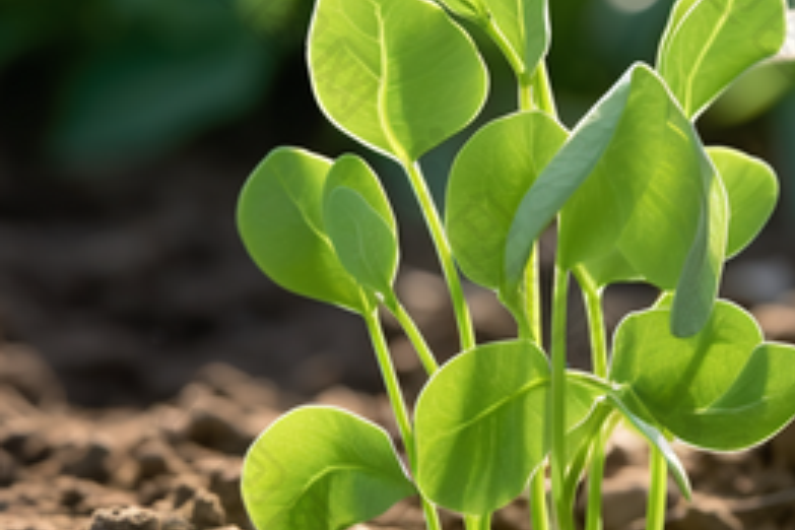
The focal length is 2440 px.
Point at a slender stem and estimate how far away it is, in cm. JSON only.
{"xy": [555, 498], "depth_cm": 31.5}
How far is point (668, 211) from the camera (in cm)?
30.2
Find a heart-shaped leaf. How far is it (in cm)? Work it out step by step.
Position in the image: (622, 190)
Edge pixels: (513, 281), (674, 102)
Apparent span = √((674 - 513)² + (281 - 102)²) = 241 px
Actual span ≈ 3.0 cm
Depth = focal length × actual span / apparent span = 2440 × 3.0 / 241 = 30.4 cm
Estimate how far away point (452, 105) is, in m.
0.322
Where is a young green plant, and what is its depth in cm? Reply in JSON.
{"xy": [494, 242], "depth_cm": 31.3}
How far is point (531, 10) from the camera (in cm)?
30.5
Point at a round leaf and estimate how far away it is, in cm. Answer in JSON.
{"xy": [391, 59], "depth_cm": 31.9}
